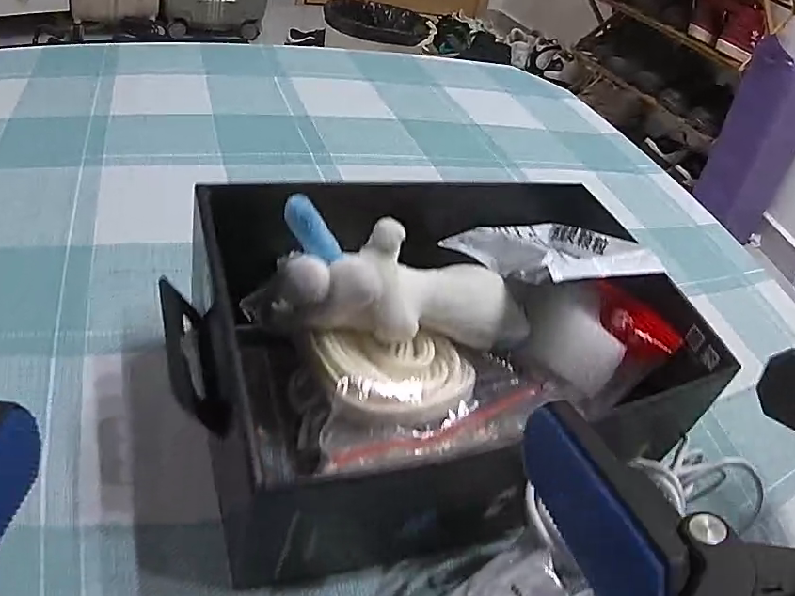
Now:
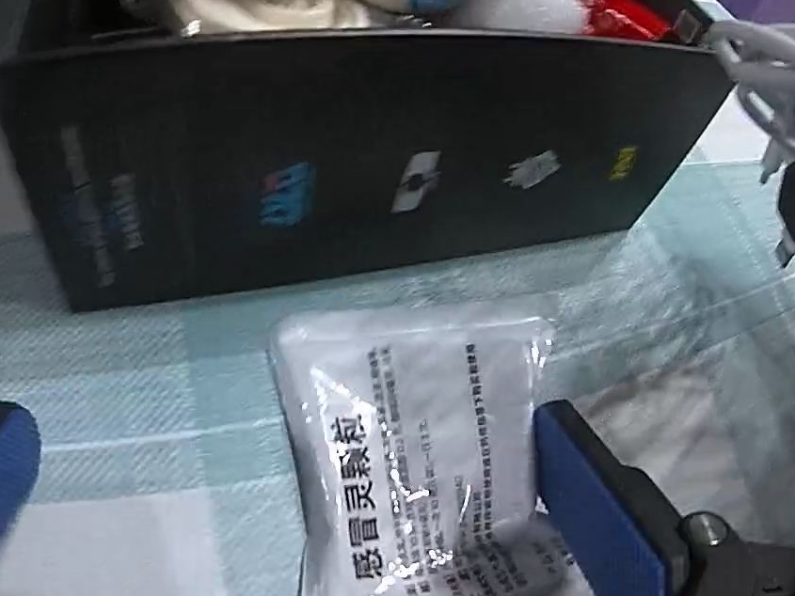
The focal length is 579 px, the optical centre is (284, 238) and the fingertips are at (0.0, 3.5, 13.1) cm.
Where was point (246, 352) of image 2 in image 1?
out of view
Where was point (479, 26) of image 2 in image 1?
[546, 372]
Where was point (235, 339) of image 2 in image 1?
out of view
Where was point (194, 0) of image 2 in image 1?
[332, 349]
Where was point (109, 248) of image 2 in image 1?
[286, 560]
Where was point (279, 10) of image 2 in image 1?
[397, 361]
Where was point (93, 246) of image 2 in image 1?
[278, 562]
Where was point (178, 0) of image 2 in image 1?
[318, 345]
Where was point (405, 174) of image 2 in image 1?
[496, 498]
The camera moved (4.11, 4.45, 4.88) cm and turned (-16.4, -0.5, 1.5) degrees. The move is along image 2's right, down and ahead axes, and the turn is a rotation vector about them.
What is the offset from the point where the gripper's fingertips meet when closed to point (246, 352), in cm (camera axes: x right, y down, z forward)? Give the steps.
Same point in image 1: out of view, so can't triangulate
Estimated depth ≈ 13.5 cm
Right of the camera = (x − centre x) × depth / focal length = (246 − 284) × 13.5 / 579 = -0.9 cm
Down from the camera = (y − centre y) × depth / focal length = (352 − 238) × 13.5 / 579 = 2.7 cm
From the fingertips = (right, down, depth) − fingertips = (-0.9, 2.7, 13.5) − (0.0, 3.5, 13.1) = (-0.9, -0.8, 0.4) cm
Is that point where the fingertips would close? maybe
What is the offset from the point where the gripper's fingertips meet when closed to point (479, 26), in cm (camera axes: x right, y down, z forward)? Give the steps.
Same point in image 1: (546, 372)
Lens distortion: too large to triangulate
Estimated depth ≈ 13.5 cm
Right of the camera ≈ 5.0 cm
Down from the camera ≈ -5.4 cm
From the fingertips = (right, down, depth) − fingertips = (5.0, -5.4, 13.5) − (0.0, 3.5, 13.1) = (5.0, -8.9, 0.4) cm
Is that point where the fingertips would close? no
